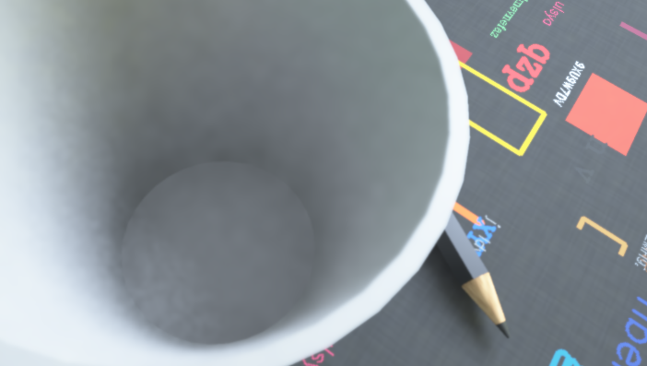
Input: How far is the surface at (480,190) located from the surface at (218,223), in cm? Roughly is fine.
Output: 9 centimetres
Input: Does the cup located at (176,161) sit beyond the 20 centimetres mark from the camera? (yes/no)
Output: No
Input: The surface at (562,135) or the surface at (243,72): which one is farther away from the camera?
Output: The surface at (562,135)
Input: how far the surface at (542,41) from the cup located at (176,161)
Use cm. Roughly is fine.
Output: 16 centimetres
